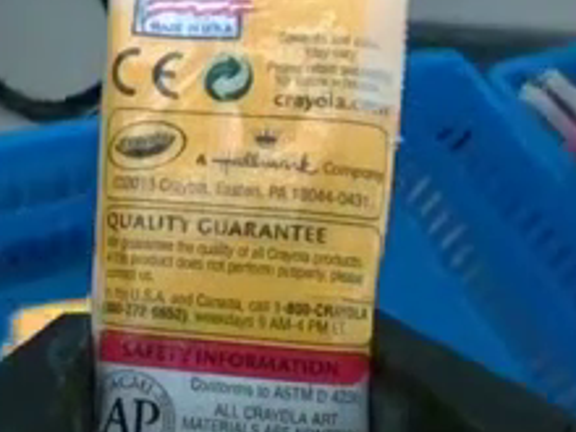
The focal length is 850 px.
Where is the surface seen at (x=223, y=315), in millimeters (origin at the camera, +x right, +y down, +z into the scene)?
(-7, 11, 95)

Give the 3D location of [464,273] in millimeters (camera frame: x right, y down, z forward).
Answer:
(59, 20, 309)

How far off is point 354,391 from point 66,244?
0.167 metres

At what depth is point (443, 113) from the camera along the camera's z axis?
30.0 centimetres

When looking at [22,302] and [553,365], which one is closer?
[22,302]

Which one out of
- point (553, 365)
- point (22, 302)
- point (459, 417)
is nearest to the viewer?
point (459, 417)

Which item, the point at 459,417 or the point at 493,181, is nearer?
the point at 459,417

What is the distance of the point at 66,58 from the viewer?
4.711 feet

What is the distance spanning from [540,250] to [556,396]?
47 millimetres

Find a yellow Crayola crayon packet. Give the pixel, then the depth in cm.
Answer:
[247, 210], 9.5 cm

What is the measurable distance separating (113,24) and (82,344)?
37mm

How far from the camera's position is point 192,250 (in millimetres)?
95

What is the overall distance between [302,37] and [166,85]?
0.016m

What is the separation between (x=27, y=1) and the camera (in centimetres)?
148.7

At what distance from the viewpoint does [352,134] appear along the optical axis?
0.096 metres

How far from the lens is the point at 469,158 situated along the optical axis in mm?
299

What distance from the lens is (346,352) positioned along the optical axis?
96 mm

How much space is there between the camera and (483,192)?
298 millimetres
